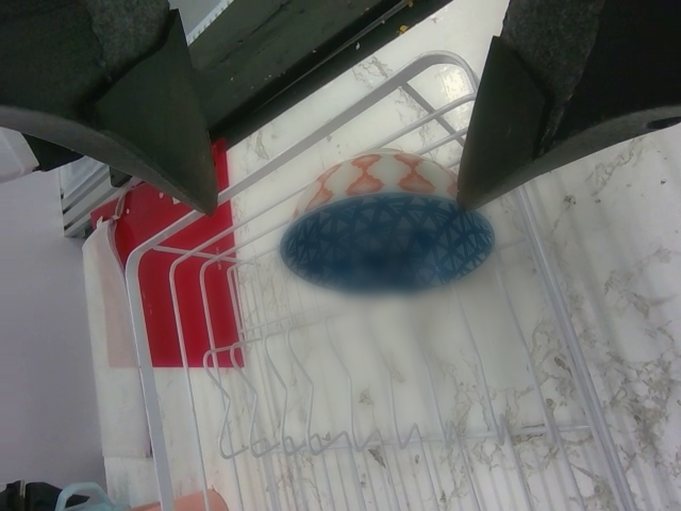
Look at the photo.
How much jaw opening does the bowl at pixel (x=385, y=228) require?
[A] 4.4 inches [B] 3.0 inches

A

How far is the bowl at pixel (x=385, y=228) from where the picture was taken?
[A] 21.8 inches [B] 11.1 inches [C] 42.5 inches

B

